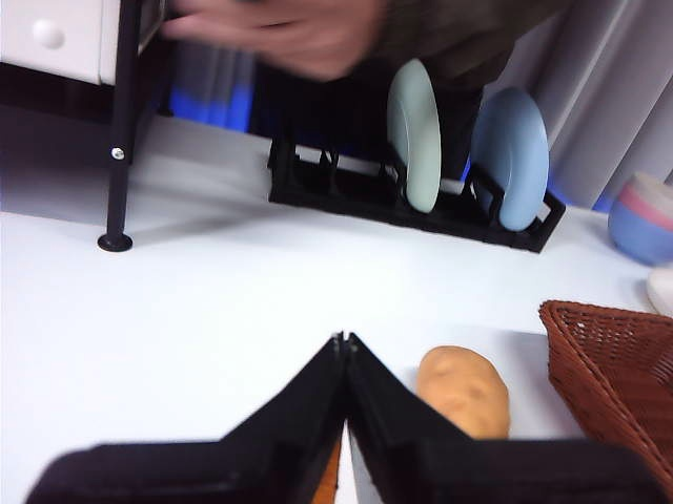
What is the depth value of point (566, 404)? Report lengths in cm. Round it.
Roughly 42 centimeters from the viewpoint.

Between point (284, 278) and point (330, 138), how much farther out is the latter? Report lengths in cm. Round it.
Just about 31 centimeters.

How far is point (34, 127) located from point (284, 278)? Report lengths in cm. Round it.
About 23 centimeters apart.

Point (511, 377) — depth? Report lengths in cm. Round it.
It's roughly 44 centimeters from the lens.

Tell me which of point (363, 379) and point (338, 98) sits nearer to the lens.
Point (363, 379) is nearer the lens.

